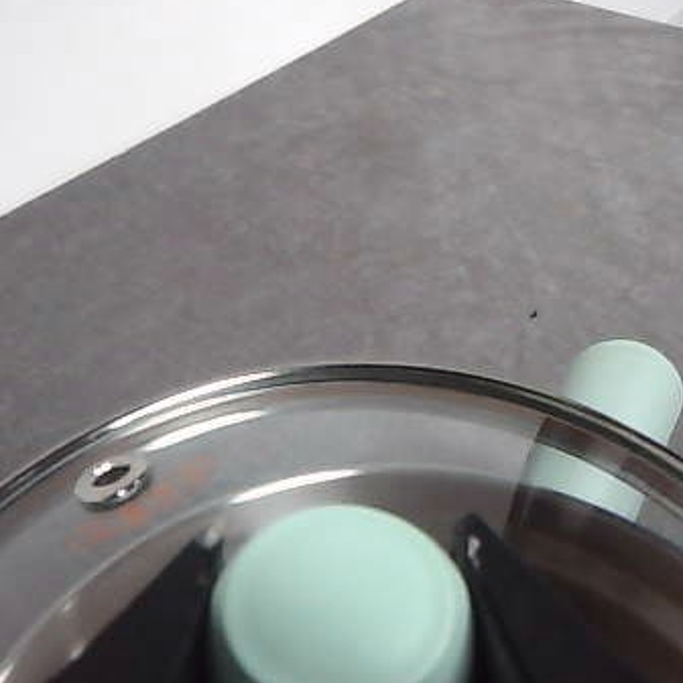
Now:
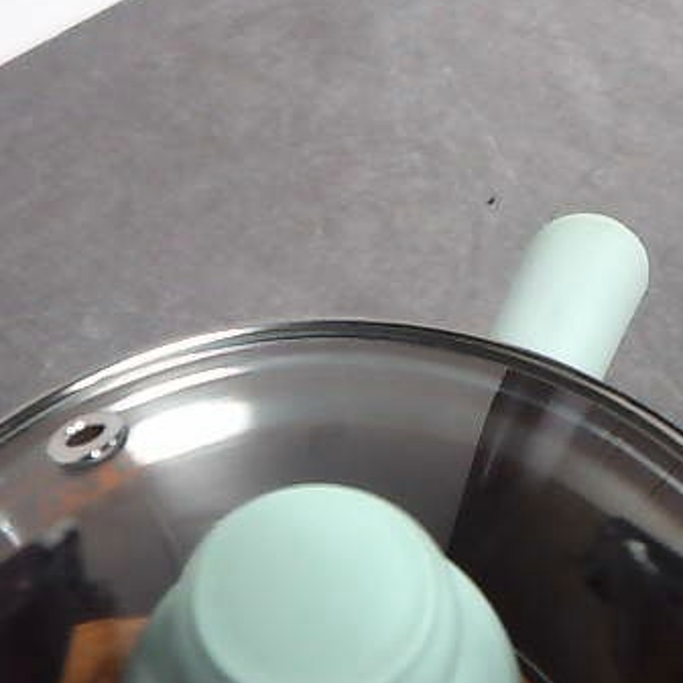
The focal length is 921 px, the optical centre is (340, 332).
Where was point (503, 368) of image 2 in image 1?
moved
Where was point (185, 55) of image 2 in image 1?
[244, 171]
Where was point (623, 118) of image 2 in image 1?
[659, 238]
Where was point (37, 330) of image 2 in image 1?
hidden
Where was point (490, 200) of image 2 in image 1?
[533, 314]
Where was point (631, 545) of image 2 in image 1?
on the gripper
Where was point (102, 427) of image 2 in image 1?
moved
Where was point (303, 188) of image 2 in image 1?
[355, 298]
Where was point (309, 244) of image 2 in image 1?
[361, 353]
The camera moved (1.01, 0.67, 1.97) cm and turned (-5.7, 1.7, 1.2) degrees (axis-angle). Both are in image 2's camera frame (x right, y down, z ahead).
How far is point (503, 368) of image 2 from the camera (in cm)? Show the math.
Same point in image 1: it moved, so can't triangulate
Estimated depth ≈ 18.5 cm
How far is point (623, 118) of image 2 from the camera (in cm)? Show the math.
Same point in image 1: (659, 238)
Lens distortion: small
Corrected for the turn = (659, 238) rotated by (5.7, -1.7, -1.2) degrees = (630, 139)
Disparity in y = 139 − 118 = 21 px
Pixels from centre = 139 − 332 = -193 px
Depth = (focal length × move down − pixels from centre × move ahead) / disparity = (921 × 0.67 − (-193) × 1.97) / 21 = (617.07 − (-380.21)) / 21 = 997.28 / 21 = 47.5 cm
